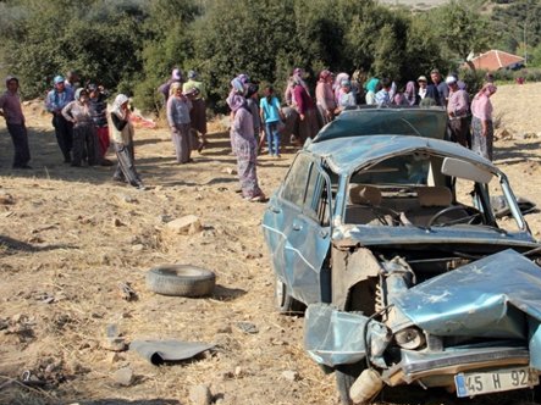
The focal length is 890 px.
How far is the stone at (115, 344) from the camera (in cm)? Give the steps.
Endpoints: (100, 344), (126, 344)
True size ≈ 20.0 cm
Size in the image = 126 - 100 = 26 px
Depth = focal length · true size / size in the image = 890 · 20.0 / 26 = 684.6 cm
